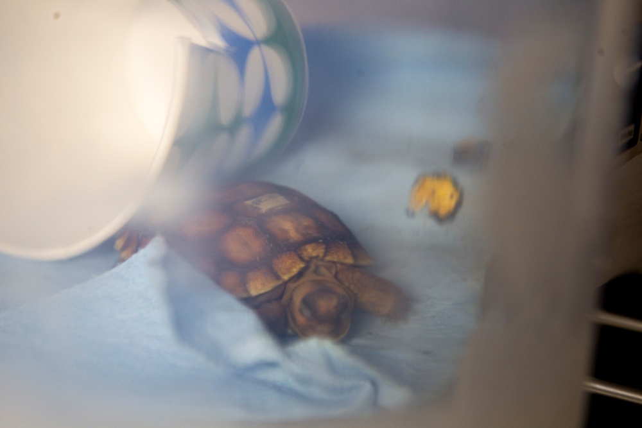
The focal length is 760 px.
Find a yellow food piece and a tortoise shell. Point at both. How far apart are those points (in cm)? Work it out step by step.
Yellow food piece: at (435, 196), depth ~ 41.4 cm
Tortoise shell: at (260, 237), depth ~ 40.8 cm
Gap in the image plane ~ 9.8 cm
Depth gap = 41.4 - 40.8 = 0.6 cm
Distance = sqrt(gap in the image plane**2 + depth gap**2) = sqrt(9.8**2 + 0.6**2) = 9.8 cm
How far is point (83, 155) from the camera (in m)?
0.412
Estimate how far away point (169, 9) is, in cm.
40.0
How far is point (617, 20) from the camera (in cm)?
41.4
